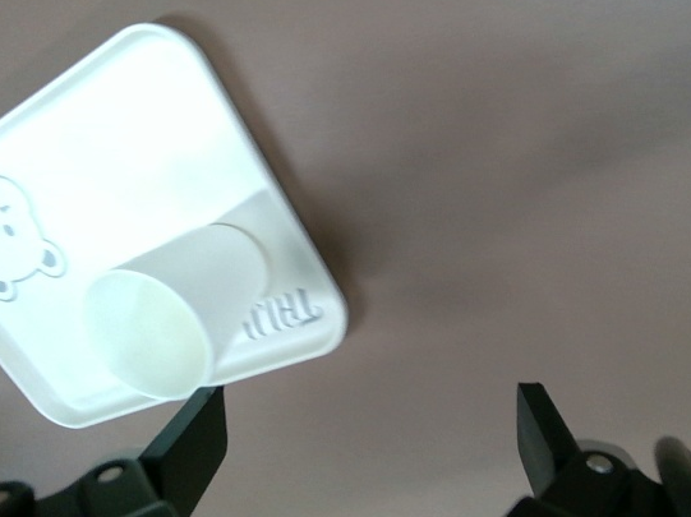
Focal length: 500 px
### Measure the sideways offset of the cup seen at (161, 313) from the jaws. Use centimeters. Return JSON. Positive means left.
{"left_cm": 12.6}

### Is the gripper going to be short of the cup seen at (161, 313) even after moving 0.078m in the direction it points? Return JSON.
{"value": true}

